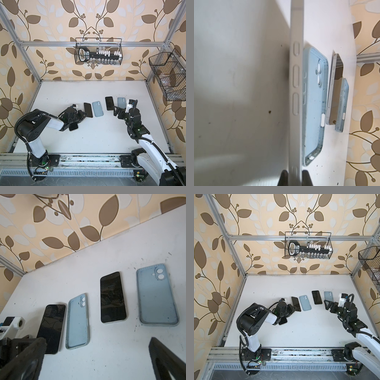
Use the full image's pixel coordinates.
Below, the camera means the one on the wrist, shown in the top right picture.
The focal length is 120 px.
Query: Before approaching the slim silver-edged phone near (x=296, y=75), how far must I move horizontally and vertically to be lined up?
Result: Right 0.002 metres, up 0.072 metres.
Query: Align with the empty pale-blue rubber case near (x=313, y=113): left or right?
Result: Right.
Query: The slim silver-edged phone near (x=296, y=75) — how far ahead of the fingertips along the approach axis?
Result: 0.009 metres.
